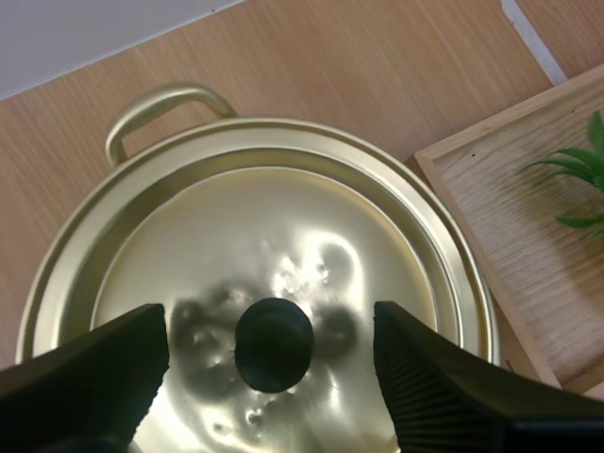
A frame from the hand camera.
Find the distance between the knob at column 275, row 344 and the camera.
~121 millimetres
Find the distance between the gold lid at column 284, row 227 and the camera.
~147 millimetres
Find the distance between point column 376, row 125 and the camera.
~235 millimetres
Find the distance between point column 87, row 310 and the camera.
~134 millimetres
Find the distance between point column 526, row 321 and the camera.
~210 millimetres
